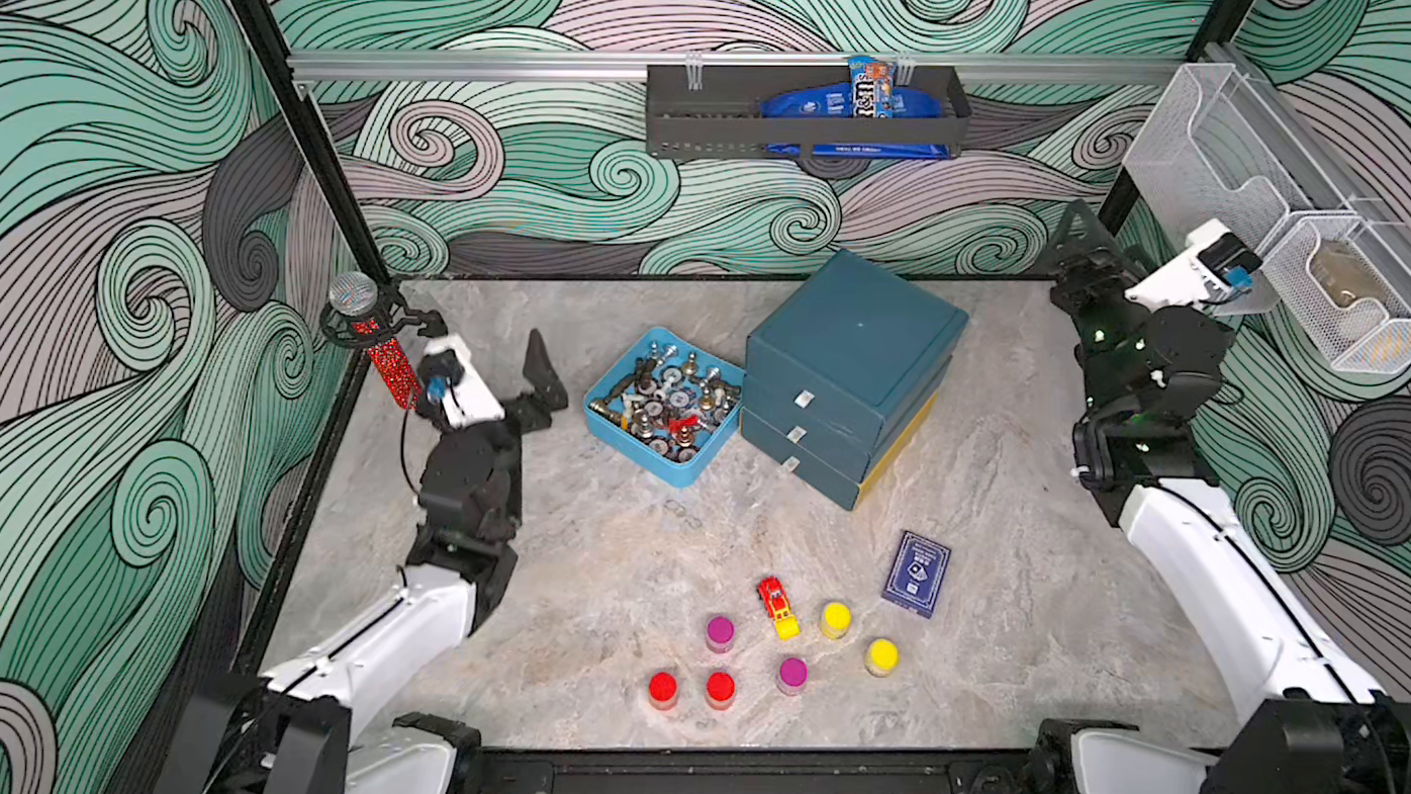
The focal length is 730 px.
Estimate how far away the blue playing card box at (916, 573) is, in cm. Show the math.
Endpoints: (905, 609), (926, 537)
Physical size ≈ 9.2 cm
Size in pixels = sqrt((926 - 905)^2 + (609 - 537)^2) = 75 px
Distance from the camera = focal length * physical size / size in pixels = 730 * 9.2 / 75 = 89.5 cm
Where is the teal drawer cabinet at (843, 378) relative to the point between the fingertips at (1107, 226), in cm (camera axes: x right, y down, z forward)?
-23.8, 15.5, 10.1
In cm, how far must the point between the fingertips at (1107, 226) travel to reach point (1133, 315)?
12.1
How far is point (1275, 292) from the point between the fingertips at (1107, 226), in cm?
18.3
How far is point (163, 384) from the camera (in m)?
0.774
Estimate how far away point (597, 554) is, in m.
0.929
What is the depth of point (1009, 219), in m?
1.198
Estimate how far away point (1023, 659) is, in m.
0.846
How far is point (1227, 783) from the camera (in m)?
0.437
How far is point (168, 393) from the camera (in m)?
0.784
